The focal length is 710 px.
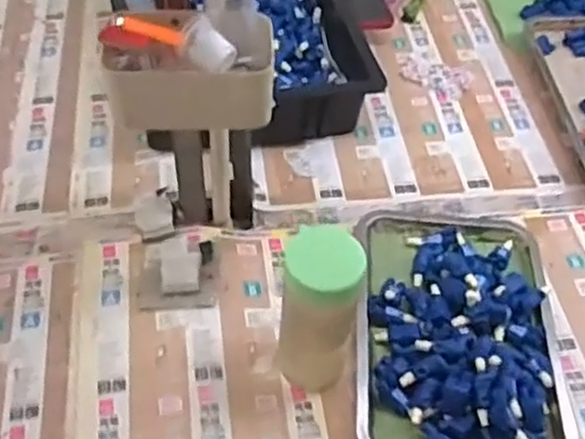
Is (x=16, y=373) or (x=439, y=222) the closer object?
(x=16, y=373)

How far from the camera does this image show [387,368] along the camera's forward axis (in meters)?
0.70

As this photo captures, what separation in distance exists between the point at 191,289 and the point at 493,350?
0.31 metres

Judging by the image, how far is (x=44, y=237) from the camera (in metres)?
0.80

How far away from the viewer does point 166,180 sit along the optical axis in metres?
0.86

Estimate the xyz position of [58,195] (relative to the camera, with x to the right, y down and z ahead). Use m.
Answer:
(-0.279, -0.029, 0.841)

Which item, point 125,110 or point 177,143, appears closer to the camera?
point 125,110

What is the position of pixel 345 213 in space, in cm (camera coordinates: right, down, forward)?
(6.4, -0.7, 85.2)

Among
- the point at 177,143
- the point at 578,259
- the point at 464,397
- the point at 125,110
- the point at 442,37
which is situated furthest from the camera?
the point at 442,37

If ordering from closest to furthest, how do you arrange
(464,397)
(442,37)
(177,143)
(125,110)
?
(125,110)
(464,397)
(177,143)
(442,37)

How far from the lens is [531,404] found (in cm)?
67.7

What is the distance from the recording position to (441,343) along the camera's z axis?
27.44 inches

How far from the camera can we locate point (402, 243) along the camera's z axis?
2.690 feet

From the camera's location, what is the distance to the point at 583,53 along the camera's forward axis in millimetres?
1045

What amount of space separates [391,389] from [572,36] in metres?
0.65

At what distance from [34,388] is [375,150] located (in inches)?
19.75

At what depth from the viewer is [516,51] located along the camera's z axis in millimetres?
1049

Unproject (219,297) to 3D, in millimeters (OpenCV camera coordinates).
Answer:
(-78, 83, 748)

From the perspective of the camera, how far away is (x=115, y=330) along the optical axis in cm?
72.0

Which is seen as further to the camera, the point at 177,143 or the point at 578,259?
the point at 578,259

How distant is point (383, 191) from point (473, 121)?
186mm

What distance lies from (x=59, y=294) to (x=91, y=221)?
10.0cm

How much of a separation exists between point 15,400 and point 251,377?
8.99 inches
